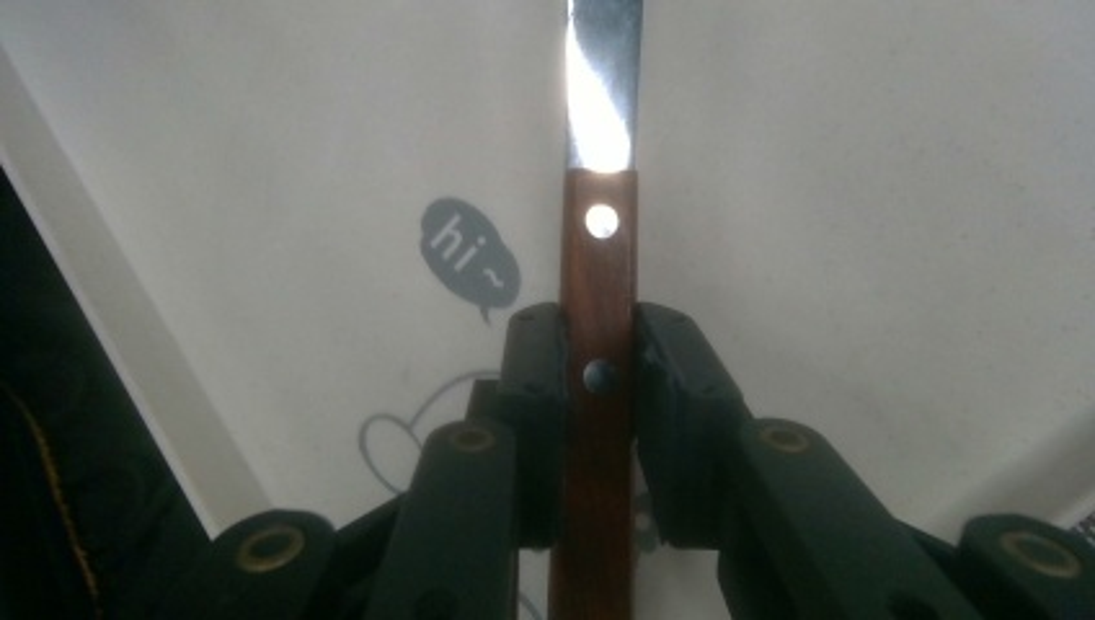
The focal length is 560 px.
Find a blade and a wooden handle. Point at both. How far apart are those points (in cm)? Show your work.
Blade: at (597, 52), depth: about 8.7 cm
Wooden handle: at (595, 548), depth: about 8.7 cm
Gap in the image plane: about 7.7 cm
Depth gap = 8.7 - 8.7 = 0.0 cm
Straight-line distance = sqrt(gap in the image plane^2 + depth gap^2) = sqrt(7.7^2 + 0.0^2) = 7.7 cm
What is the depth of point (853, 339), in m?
0.120
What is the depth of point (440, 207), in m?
0.141
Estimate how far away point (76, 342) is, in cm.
16.1
